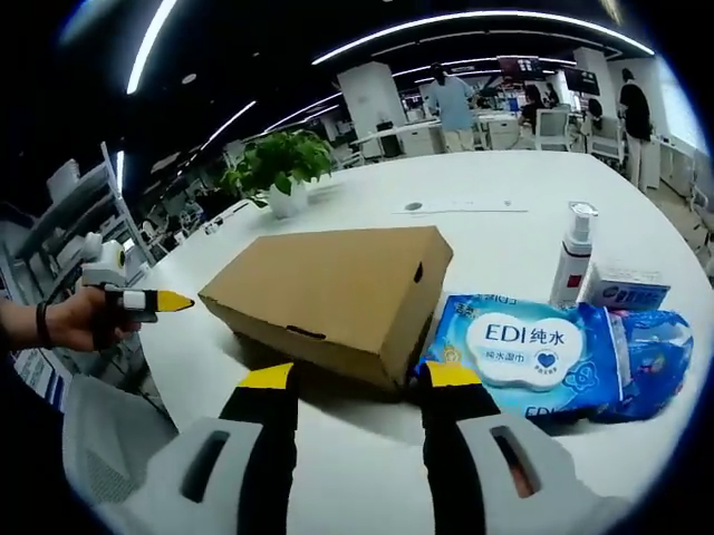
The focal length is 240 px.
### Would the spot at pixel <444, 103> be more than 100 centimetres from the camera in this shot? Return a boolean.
true

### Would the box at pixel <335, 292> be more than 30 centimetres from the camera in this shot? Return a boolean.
false

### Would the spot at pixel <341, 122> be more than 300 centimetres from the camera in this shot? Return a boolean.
true

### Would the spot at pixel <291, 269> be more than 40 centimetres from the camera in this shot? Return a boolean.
false

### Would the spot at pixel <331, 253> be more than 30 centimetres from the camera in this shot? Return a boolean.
false

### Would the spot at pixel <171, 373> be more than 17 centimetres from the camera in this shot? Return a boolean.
true

